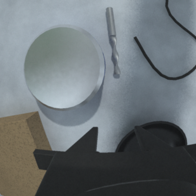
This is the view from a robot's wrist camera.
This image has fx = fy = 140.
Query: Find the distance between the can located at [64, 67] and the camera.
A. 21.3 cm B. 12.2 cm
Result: B
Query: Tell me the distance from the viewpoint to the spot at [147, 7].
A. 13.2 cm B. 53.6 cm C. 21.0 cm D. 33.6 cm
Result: A
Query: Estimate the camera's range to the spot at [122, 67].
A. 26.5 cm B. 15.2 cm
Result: B
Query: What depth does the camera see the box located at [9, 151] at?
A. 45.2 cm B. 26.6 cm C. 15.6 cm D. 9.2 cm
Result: C
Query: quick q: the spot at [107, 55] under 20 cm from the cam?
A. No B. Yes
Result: B
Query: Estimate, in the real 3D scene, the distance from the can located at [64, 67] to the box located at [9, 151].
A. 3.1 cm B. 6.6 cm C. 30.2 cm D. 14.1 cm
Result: D
